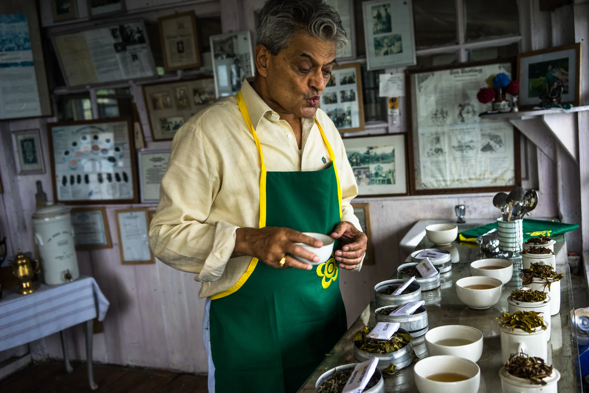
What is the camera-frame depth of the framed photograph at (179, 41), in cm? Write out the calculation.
Edge pixels: (175, 13), (183, 68)
Actual size across the line of sight ≈ 35.4 cm
Size in the image = √((183 − 175)² + (68 − 13)²) = 56 px
Focal length ≈ 480 px
Depth = focal length × actual size ÷ size in the image = 480 × 35.4 ÷ 56 = 303.4 cm
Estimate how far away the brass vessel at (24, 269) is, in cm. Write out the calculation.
Edge pixels: (19, 249), (25, 294)
Actual size across the line of sight ≈ 28.2 cm
Size in the image = √((25 − 19)² + (294 − 249)²) = 45 px
Depth = focal length × actual size ÷ size in the image = 480 × 28.2 ÷ 45 = 300.8 cm
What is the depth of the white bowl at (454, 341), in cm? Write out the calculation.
Edge pixels: (425, 337), (483, 345)
Actual size across the line of sight ≈ 12.8 cm
Size in the image = √((483 − 425)² + (345 − 337)²) = 59 px
Depth = focal length × actual size ÷ size in the image = 480 × 12.8 ÷ 59 = 104.1 cm
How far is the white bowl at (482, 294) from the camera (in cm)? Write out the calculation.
Edge pixels: (456, 291), (501, 291)
Actual size across the line of sight ≈ 12.4 cm
Size in the image = 501 − 456 = 45 px
Depth = focal length × actual size ÷ size in the image = 480 × 12.4 ÷ 45 = 132.3 cm
